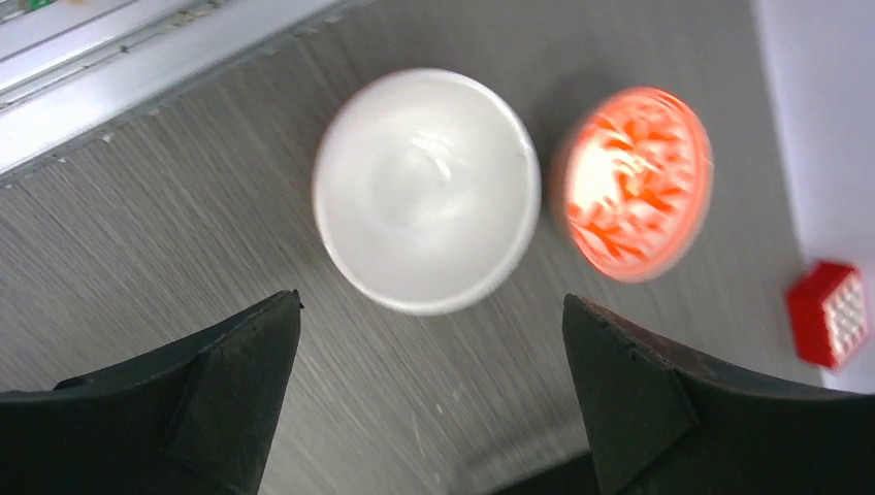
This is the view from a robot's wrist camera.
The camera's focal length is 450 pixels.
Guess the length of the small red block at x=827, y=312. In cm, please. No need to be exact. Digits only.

11

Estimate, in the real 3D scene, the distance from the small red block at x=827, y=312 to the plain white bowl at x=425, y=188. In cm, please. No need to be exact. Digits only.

44

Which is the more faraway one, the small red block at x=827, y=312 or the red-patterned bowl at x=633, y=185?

small red block

